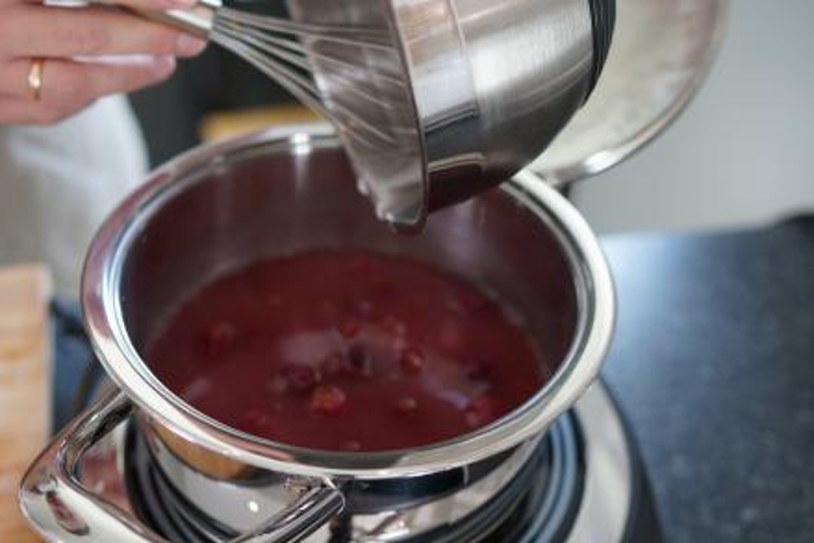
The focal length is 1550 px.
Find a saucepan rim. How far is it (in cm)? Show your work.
Pixel: (312, 458)
Endpoints: (82, 299), (605, 354)
Apparent size = √((605 - 82)² + (354 - 299)²) = 526 px
True size ≈ 20.5 cm
Distance = focal length × true size / apparent size = 1550 × 20.5 / 526 = 60.4 cm
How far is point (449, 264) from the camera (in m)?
0.77
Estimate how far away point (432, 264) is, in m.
0.78
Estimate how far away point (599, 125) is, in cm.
71.1
